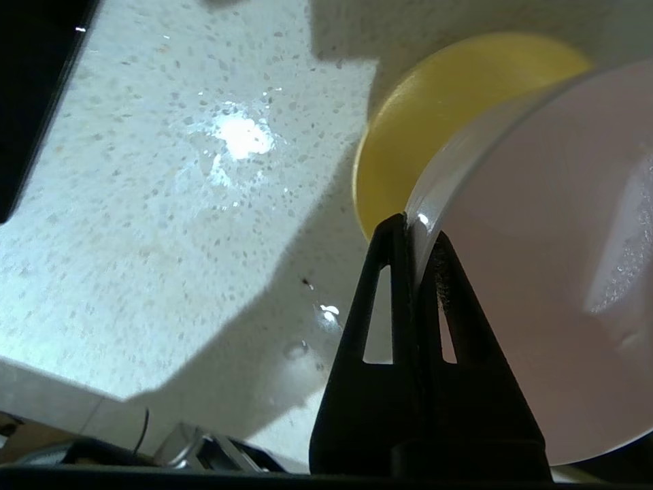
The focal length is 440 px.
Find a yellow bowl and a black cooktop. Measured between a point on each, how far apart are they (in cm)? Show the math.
Yellow bowl: at (492, 67), depth ≈ 21.5 cm
Black cooktop: at (3, 45), depth ≈ 19.0 cm
Gap across the image ≈ 22.0 cm
Depth gap = 21.5 - 19.0 = 2.5 cm
Distance = √(gap across the image² + depth gap²) = √(22.0² + 2.5²) = 22.1 cm
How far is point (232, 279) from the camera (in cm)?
27.2
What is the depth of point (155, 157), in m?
0.228
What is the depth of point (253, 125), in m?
0.225
